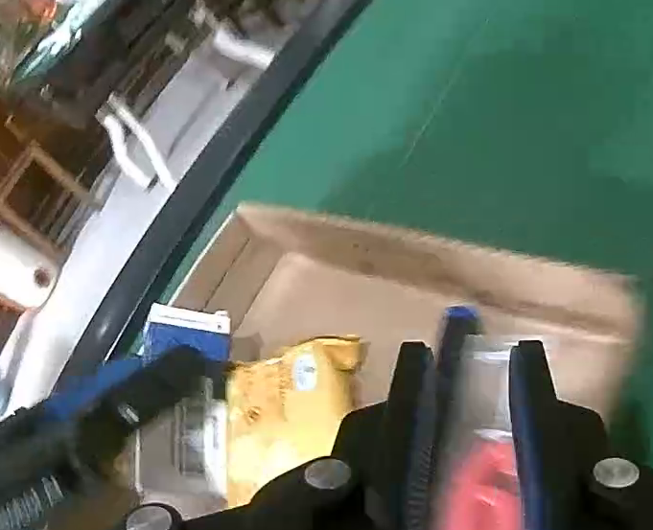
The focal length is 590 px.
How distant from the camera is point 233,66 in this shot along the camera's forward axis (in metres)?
2.474

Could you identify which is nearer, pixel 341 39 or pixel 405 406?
pixel 405 406

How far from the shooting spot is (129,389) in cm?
20.1

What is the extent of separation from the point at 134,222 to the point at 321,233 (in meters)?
2.132

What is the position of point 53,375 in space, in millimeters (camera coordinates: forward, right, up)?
(2071, -1058, -425)

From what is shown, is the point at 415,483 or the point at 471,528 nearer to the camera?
the point at 415,483

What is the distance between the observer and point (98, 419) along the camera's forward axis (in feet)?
0.611

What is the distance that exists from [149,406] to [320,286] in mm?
98

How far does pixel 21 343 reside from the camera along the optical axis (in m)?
2.411

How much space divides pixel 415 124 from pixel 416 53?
0.070 meters

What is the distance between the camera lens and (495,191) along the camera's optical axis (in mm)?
243

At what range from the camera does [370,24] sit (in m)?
0.399

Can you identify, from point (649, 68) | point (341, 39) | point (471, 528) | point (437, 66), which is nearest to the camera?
point (471, 528)

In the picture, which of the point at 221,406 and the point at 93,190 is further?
the point at 93,190

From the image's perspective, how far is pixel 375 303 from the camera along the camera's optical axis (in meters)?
0.241

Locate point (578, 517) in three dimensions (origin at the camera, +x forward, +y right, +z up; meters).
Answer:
(0.074, 0.034, -0.037)

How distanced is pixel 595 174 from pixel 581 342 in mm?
76

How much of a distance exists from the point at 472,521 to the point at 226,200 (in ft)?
0.866

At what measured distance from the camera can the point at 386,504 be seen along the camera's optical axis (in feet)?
0.276

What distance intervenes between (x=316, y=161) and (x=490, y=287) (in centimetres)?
16.8

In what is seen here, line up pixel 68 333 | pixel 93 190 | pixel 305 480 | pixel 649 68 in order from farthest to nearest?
pixel 93 190
pixel 68 333
pixel 649 68
pixel 305 480

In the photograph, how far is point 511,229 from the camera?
227mm

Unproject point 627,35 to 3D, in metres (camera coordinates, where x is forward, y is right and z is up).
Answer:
(0.246, 0.143, 0.112)
